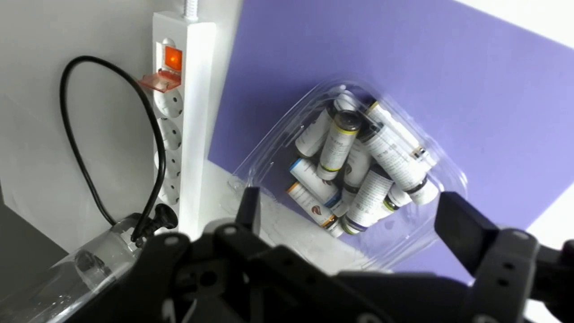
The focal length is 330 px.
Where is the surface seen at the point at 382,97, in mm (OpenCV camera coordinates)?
(85, -61, 301)

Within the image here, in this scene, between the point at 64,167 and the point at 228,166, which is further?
the point at 64,167

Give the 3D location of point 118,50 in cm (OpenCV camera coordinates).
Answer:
(-21.7, -14.4, 41.7)

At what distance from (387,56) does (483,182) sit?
0.143 m

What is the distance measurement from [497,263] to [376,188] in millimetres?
215

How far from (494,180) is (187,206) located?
367mm

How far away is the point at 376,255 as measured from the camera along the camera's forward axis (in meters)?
0.384

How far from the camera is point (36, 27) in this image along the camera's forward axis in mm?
462

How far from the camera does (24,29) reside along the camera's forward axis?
475 mm

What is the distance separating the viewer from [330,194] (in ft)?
1.131

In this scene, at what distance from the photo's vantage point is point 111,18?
399 millimetres

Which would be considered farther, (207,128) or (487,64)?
(207,128)

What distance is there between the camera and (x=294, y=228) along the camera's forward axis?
1.380 feet

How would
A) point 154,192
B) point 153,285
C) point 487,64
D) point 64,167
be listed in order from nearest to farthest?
point 153,285 < point 487,64 < point 154,192 < point 64,167

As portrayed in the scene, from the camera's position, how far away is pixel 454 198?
0.146 meters

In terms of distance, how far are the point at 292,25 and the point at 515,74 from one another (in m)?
0.190

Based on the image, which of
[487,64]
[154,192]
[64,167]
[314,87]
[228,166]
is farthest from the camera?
[64,167]

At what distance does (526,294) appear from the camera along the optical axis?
8.2 centimetres

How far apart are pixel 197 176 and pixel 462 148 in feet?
1.048

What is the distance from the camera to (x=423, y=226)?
1.123 ft

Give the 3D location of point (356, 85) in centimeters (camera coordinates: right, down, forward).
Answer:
(6.3, -7.3, 30.6)

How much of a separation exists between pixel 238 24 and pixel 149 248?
283 millimetres
